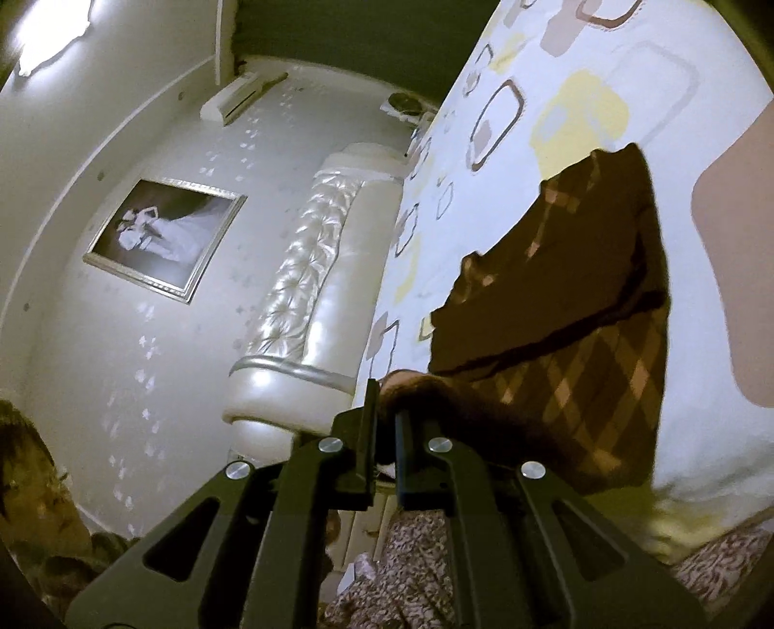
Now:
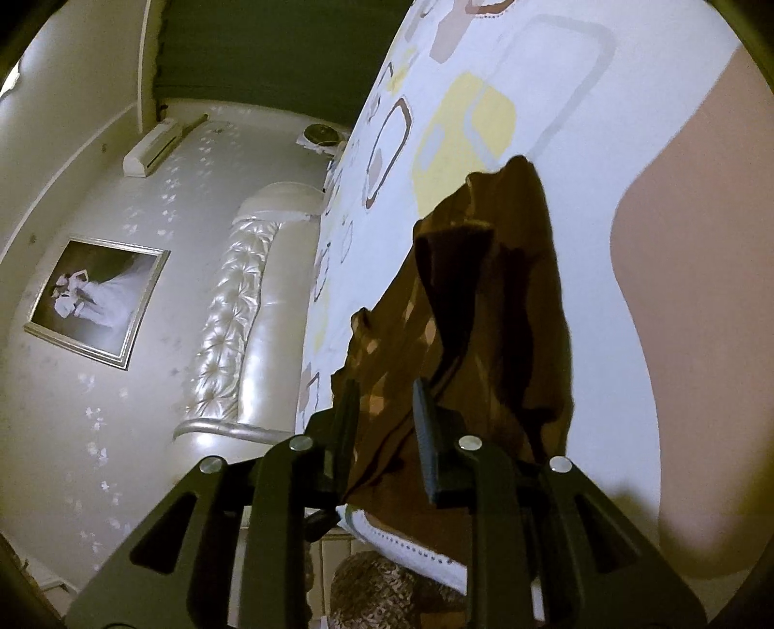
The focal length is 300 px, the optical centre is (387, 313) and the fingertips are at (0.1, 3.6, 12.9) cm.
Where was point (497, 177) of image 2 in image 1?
[616, 155]
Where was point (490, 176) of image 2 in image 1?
[610, 154]
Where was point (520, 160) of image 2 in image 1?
[634, 147]
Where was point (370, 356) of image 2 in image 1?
[483, 290]
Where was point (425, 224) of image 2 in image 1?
[552, 183]
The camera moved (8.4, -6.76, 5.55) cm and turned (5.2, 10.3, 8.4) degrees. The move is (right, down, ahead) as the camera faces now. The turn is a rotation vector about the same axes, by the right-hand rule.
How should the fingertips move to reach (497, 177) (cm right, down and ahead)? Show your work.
Match in image 1: (616, 155)
Lens distortion: too large to triangulate
Estimated depth ~ 19.4 cm
Right of the camera ~ 8.1 cm
Down from the camera ~ -10.1 cm
Offset = (right, down, depth) - fingertips = (8.1, -10.1, 19.4) - (0.1, 3.6, 12.9) = (8.0, -13.7, 6.5) cm
Would closing now pinch that exact spot? no
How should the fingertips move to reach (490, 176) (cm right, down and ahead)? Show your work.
Match in image 1: (610, 154)
Lens distortion: too large to triangulate
Estimated depth ~ 20.2 cm
Right of the camera ~ 7.8 cm
Down from the camera ~ -10.4 cm
Offset = (right, down, depth) - fingertips = (7.8, -10.4, 20.2) - (0.1, 3.6, 12.9) = (7.7, -14.0, 7.3) cm
Would closing now pinch that exact spot? no
